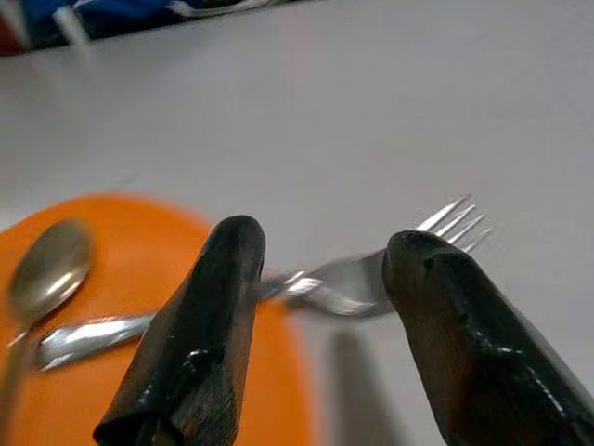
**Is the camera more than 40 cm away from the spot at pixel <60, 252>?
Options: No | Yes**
No

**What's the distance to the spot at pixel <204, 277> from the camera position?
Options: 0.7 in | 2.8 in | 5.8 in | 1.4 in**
2.8 in

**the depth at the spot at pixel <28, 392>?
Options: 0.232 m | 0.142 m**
0.142 m

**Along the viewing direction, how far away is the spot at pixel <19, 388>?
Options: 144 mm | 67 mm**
144 mm

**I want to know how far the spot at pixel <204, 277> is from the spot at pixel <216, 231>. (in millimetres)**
20 mm

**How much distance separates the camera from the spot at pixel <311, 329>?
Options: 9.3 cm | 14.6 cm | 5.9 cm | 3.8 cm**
14.6 cm

